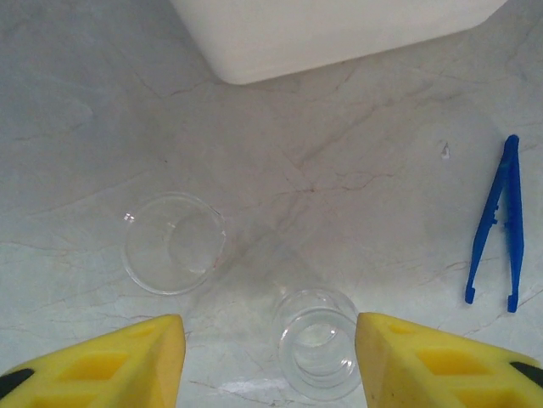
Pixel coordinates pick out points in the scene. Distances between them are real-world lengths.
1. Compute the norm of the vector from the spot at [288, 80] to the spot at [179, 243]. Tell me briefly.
Estimated: 12.9 centimeters.
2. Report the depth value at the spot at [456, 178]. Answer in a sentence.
The spot at [456, 178] sits about 21.0 centimeters away.
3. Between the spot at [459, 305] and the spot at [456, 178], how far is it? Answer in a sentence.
My estimate is 7.8 centimeters.
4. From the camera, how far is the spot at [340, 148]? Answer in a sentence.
It's 21.5 centimeters away.
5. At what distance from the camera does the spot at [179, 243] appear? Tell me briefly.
Maybe 21.4 centimeters.
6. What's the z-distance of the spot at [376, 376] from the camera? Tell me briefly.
7.9 centimeters.
